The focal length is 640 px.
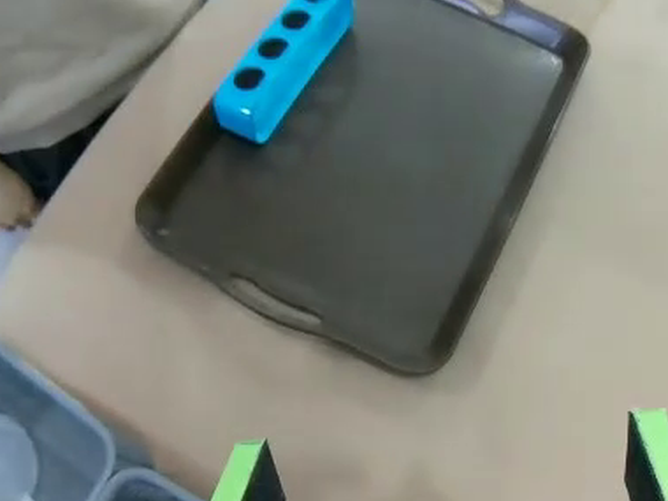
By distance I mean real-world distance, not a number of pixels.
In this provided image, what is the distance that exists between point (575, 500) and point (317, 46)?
455mm

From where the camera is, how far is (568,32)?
592 millimetres

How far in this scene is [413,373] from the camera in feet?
1.53

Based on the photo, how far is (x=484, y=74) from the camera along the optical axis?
1.961ft

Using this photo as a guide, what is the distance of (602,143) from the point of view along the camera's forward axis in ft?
1.88

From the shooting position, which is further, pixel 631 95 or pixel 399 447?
pixel 631 95

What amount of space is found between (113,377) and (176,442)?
0.251ft

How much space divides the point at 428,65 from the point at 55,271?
1.308 feet

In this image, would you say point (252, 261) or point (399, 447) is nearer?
point (399, 447)

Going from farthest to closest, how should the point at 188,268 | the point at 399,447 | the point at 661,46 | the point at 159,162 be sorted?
the point at 661,46, the point at 159,162, the point at 188,268, the point at 399,447

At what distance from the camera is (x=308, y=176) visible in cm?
55.8

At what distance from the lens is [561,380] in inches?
19.33

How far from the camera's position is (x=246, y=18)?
2.068ft

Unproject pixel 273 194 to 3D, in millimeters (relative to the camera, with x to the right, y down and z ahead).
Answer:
(-53, -49, 552)

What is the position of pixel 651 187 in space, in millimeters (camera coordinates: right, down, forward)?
(300, -62, 554)

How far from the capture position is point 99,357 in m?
0.51

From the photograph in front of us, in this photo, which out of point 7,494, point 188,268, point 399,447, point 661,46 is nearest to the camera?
point 7,494

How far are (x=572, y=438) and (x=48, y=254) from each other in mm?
478

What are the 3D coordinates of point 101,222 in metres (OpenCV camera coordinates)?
(-0.210, -0.026, 0.550)

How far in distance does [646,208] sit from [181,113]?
447 millimetres

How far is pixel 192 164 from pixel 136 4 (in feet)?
0.61

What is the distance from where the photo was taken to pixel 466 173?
557mm

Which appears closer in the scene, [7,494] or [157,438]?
[7,494]
